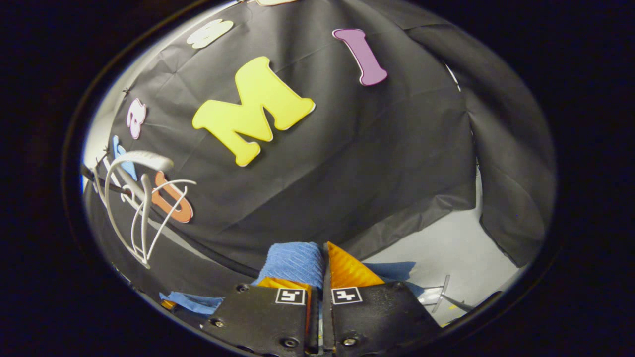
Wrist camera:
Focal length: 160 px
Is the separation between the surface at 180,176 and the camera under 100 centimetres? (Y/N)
Y.

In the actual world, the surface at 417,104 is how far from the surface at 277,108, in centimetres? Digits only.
54.1

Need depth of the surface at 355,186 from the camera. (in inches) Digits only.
26.7

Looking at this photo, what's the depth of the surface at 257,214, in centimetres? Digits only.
65.6

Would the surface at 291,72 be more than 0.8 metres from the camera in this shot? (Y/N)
N.

